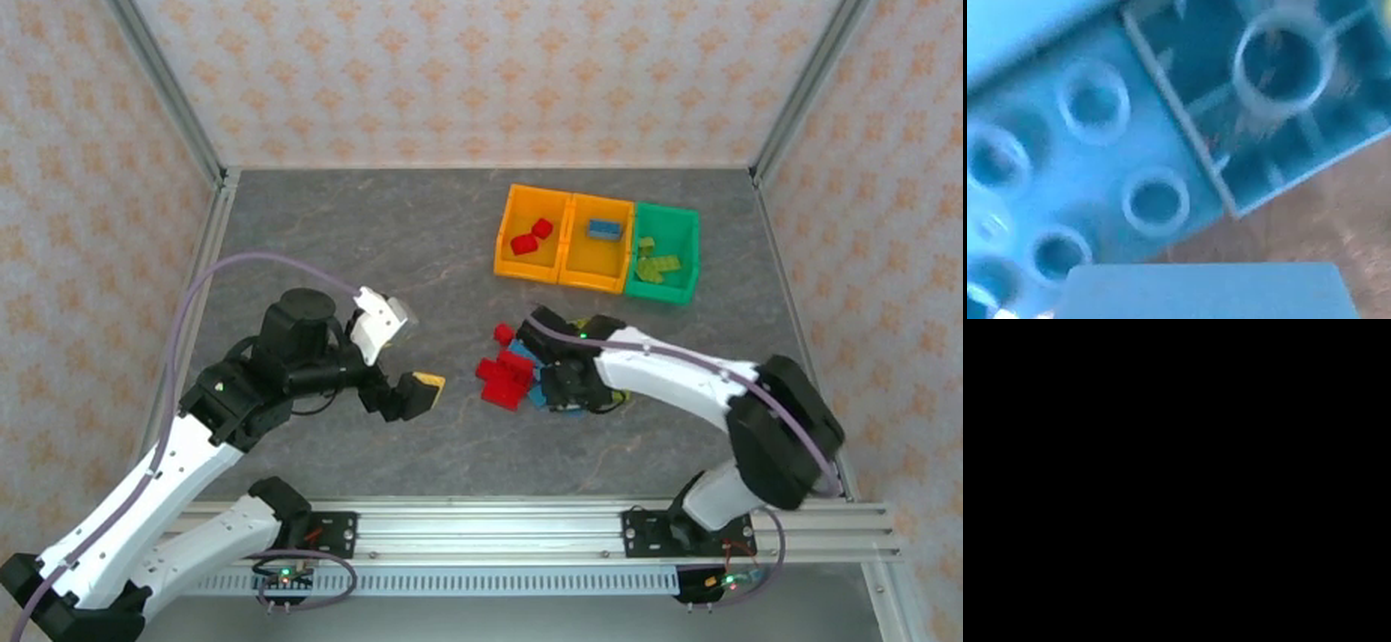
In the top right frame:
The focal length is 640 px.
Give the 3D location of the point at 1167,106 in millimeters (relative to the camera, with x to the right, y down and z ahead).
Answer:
(-1, -7, 89)

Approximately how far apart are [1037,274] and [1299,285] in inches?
1.68

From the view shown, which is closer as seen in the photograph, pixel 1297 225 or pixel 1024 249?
pixel 1024 249

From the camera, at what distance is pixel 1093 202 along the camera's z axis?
9.3 centimetres

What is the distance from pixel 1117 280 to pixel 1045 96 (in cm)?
3.1

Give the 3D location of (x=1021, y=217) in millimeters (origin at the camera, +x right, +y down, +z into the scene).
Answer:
(-23, 9, 93)

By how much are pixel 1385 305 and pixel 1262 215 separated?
0.031m

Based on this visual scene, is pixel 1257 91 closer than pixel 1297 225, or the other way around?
pixel 1257 91

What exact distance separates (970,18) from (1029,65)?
0.012 meters

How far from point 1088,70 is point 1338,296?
4.4 cm

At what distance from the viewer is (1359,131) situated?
0.296 ft

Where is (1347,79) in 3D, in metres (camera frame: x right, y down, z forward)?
(0.025, -0.012, 0.093)

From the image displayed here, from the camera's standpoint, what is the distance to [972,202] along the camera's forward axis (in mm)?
93

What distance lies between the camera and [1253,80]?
9.3cm

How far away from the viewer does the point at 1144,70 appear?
0.088m

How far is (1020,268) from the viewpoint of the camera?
0.095 m

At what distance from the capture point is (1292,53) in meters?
0.090

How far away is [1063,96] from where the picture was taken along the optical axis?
0.284 feet

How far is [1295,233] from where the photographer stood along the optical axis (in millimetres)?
116
